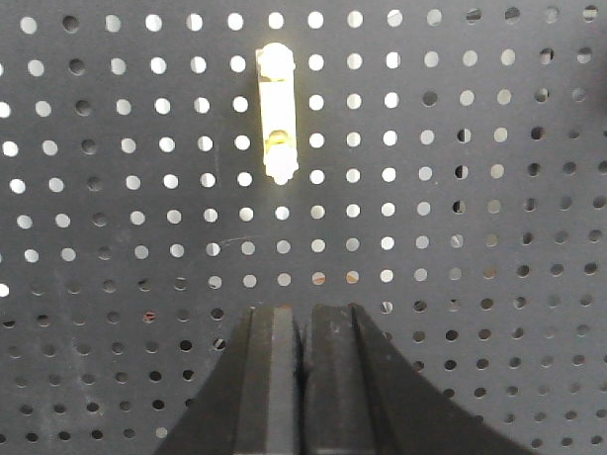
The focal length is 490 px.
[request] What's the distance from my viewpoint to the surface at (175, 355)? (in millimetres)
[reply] 232 millimetres
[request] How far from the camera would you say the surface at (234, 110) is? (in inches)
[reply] 7.9 inches
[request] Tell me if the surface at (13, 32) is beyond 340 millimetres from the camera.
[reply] No
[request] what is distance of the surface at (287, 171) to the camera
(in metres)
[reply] 0.196 metres
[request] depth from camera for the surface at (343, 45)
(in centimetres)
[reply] 19.5 centimetres
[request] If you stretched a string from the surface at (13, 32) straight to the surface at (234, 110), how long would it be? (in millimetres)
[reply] 89 millimetres
